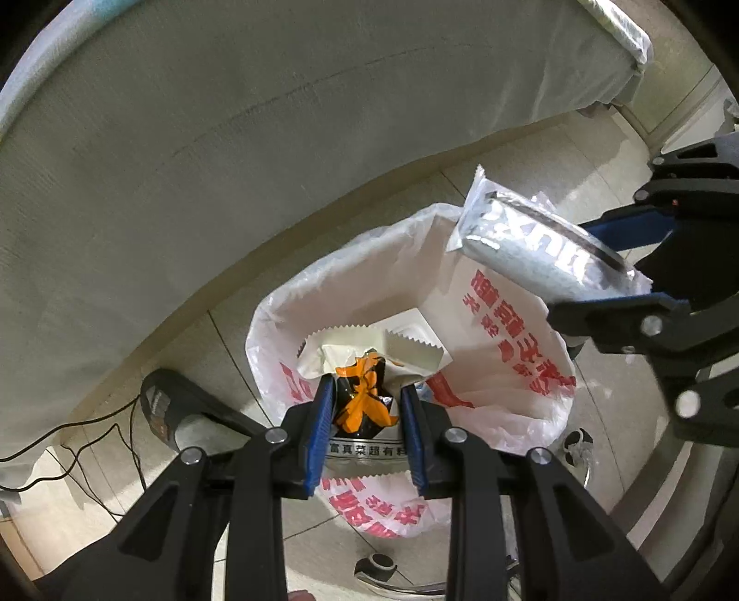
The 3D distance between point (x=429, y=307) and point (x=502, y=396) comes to 152 mm.
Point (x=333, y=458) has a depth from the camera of 104 mm.
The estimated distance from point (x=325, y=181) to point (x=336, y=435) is 184 mm.
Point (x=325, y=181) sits 206 mm from the camera.
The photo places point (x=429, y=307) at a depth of 372 mm.
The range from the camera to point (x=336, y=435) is 100 mm.
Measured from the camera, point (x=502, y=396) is 275 mm away.
